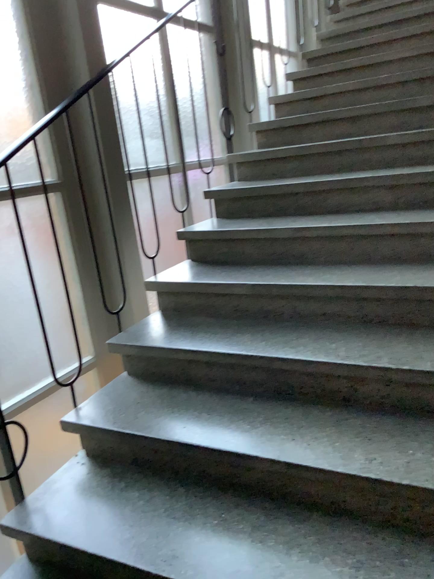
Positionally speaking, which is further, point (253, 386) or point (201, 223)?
point (201, 223)

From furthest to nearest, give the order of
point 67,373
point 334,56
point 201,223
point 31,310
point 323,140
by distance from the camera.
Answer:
point 334,56, point 323,140, point 201,223, point 67,373, point 31,310

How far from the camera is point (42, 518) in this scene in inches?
55.4

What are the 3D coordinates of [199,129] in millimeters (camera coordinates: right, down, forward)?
(-91, -820, 2547)

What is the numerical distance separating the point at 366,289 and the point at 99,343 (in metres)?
1.35

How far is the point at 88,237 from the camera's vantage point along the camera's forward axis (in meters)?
2.35

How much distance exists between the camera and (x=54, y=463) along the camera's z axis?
2.08m

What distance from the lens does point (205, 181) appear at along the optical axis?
3.02 m

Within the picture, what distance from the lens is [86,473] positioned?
1582 mm

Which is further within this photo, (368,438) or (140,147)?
(140,147)

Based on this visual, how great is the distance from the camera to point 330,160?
2.54 m

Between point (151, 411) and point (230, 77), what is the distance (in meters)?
2.03

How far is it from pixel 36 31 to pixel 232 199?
1146 mm

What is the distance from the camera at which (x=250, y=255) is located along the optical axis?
2.22 meters

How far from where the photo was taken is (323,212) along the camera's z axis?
2152 mm

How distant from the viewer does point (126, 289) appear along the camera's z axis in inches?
95.7

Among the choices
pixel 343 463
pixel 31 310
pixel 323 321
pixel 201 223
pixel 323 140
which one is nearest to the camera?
pixel 343 463

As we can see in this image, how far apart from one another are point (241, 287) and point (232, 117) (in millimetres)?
1358

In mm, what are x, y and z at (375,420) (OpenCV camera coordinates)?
(471, 407, 1417)

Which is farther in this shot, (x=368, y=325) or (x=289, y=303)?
(x=289, y=303)

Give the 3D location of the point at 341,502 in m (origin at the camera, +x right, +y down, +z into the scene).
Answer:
(0.34, 0.59, 1.29)

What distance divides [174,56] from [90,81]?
559 millimetres

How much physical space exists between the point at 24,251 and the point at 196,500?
1.09 m
